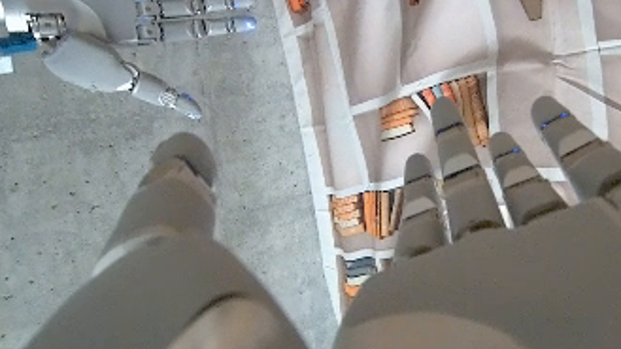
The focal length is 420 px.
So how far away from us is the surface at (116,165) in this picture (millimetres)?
869 millimetres from the camera.

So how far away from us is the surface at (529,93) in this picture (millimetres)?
531 millimetres from the camera.

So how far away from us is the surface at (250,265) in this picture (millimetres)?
1077 millimetres from the camera.

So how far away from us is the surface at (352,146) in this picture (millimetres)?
899 millimetres from the camera.

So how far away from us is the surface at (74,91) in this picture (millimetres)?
817 millimetres from the camera.

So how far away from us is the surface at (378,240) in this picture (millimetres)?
908 millimetres from the camera.

